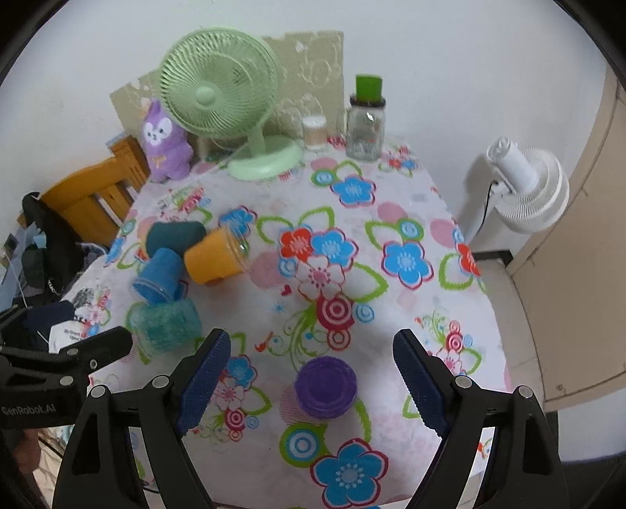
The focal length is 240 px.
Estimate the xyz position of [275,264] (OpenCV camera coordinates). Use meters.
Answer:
(-0.052, -0.004, 0.348)

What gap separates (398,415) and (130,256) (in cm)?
52.9

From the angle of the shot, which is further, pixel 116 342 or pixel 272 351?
pixel 272 351

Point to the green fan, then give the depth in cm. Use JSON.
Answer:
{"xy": [219, 90], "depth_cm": 26.3}

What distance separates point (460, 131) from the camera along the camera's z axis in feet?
1.716

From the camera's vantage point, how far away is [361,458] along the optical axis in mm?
202

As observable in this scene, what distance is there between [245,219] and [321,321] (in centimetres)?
22.5

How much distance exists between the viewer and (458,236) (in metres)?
0.356

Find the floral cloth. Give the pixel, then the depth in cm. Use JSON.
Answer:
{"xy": [391, 274], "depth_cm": 32.7}

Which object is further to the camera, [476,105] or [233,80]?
[476,105]

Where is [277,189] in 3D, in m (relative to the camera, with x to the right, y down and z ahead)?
(-0.065, -0.151, 0.443)

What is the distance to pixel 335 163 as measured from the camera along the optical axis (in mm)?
478

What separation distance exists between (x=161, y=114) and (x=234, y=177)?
0.260 meters

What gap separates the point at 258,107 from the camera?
0.310m

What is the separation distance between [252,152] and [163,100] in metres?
0.234

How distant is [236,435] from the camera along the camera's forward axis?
0.223 metres

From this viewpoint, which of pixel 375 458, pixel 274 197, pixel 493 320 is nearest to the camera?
pixel 375 458

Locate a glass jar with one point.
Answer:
(366,129)

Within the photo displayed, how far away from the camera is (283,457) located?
0.208 meters

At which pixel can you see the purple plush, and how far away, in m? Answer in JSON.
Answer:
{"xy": [162, 143], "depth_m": 0.425}

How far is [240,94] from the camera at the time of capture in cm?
27.6

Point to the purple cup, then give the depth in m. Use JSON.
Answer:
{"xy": [326, 388], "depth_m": 0.182}
